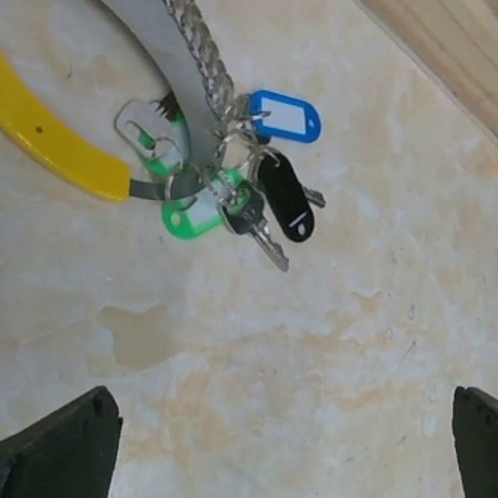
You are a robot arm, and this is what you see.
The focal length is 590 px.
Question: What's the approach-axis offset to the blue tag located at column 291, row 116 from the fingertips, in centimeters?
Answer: 19.8 centimeters

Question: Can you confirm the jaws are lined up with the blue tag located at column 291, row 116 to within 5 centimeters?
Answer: yes

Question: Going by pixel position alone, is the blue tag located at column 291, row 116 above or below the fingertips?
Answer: above

